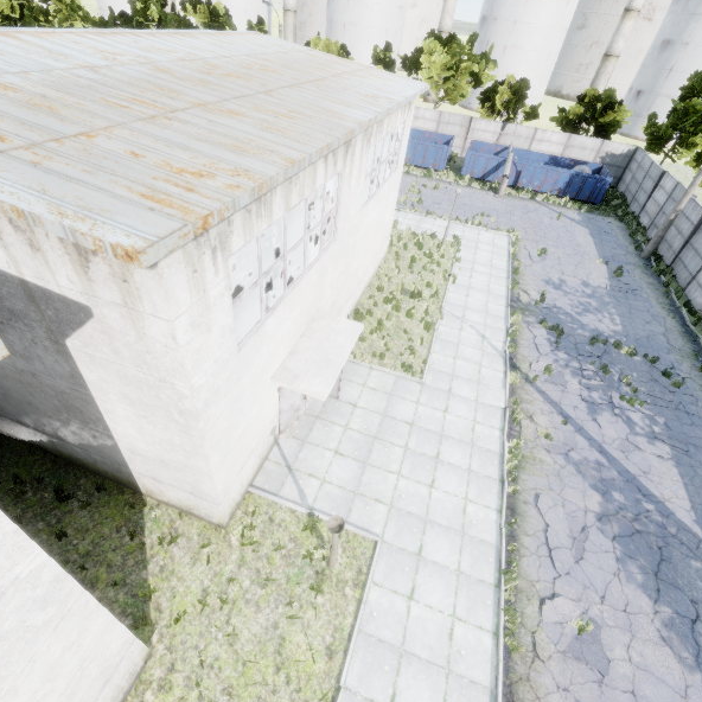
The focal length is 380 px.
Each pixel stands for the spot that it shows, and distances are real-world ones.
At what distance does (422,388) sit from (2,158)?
40.5 ft

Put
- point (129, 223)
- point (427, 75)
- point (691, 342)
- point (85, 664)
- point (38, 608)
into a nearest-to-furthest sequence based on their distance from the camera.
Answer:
point (129, 223), point (38, 608), point (85, 664), point (691, 342), point (427, 75)

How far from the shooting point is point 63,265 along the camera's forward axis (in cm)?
520

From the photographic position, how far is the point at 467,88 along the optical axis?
39.4m

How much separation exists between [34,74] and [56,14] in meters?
58.5

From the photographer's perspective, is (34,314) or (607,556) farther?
(607,556)

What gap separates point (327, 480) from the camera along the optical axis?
10967mm

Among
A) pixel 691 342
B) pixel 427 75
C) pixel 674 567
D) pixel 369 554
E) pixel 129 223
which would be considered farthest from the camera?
pixel 427 75

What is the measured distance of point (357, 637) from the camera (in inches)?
329

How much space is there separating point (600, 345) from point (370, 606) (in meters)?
14.9

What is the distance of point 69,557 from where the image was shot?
29.0 feet

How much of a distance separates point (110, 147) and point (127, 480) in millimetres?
8029

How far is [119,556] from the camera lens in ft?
29.4

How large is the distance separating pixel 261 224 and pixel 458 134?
38852 mm

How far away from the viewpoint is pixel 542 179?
3197 centimetres

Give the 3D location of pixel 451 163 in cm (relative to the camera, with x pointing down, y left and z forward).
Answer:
(-1857, -988, 3718)

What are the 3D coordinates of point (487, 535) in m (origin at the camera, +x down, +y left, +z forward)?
(4.94, -3.68, 10.33)

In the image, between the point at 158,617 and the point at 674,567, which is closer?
the point at 158,617

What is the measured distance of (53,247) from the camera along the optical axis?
5033 millimetres

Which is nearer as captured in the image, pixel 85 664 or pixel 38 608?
pixel 38 608

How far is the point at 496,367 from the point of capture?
15416 millimetres

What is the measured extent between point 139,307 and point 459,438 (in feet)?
34.2

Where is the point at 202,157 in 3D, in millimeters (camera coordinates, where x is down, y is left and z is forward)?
(-2990, 2292, 5765)
